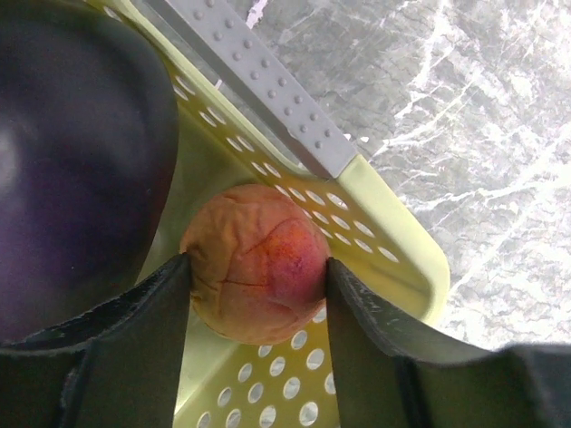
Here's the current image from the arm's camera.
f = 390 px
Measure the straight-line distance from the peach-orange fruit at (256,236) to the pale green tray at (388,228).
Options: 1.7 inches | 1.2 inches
1.7 inches
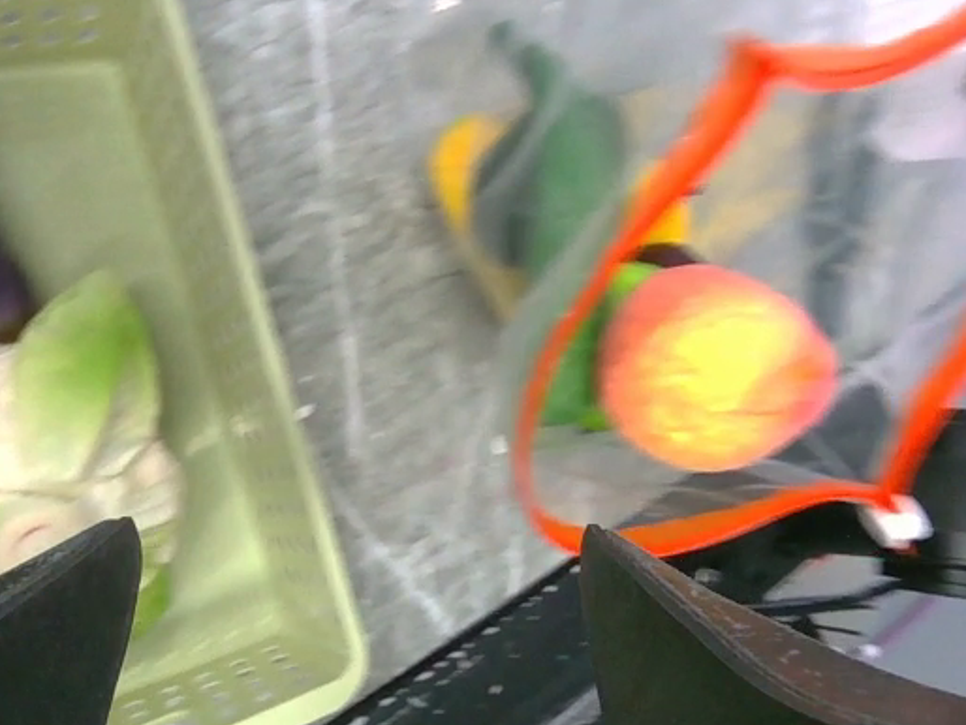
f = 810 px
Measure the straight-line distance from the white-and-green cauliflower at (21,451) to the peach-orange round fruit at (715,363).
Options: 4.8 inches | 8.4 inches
8.4 inches
